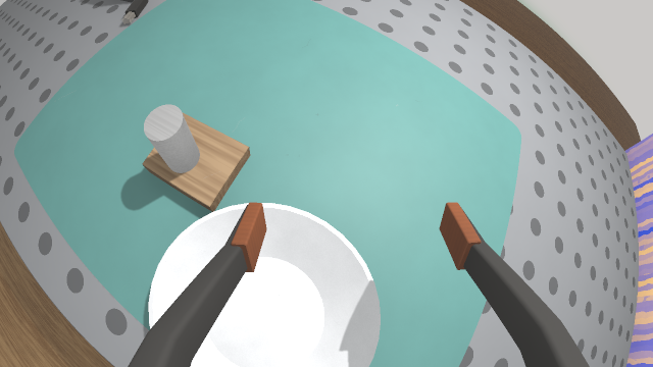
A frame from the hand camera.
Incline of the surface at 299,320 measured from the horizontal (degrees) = 0
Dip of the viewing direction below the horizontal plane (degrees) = 66
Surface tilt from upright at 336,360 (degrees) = 51
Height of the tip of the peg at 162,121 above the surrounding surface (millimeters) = 46
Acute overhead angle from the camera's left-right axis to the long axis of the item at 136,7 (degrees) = 89
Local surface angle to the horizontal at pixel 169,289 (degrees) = 39
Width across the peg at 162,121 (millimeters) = 26
